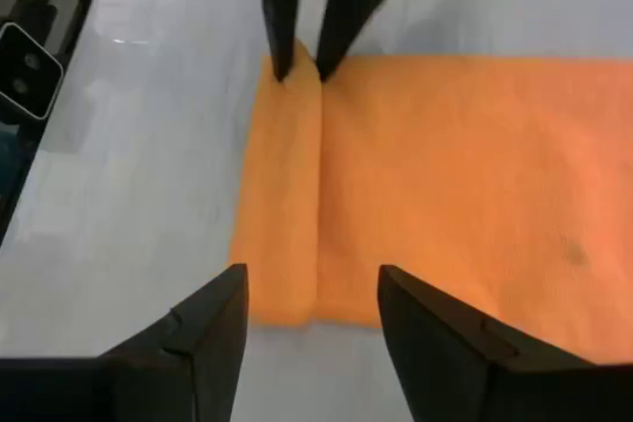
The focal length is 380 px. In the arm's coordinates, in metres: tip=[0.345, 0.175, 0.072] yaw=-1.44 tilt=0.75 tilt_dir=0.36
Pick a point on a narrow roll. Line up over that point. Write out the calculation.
Narrow roll: pixel (285, 186)
Going straight down, the gripper lands at: (336, 308)
Gap right in the picture ≈ -0.022 m
Gap up in the picture ≈ 0.058 m
Picture right, in the arm's axes = (cos(yaw), sin(yaw)) = (cos(-1.44), sin(-1.44)) = (0.130, -0.991)
Picture up, in the arm's axes = (-sin(yaw), cos(yaw)) = (0.991, 0.130)
Move = gap right · picture right + gap up · picture up = -0.022 · (0.130, -0.991) + 0.058 · (0.991, 0.130) = (0.055, 0.029) m
Target = tip + move = (0.345, 0.175) + (0.055, 0.029) = (0.400, 0.204) m
Length of the move = √(0.055² + 0.029²) = 0.062 m
Lined up to begin with (within 0.02 m)? 0.062 ≥ 0.02, so no
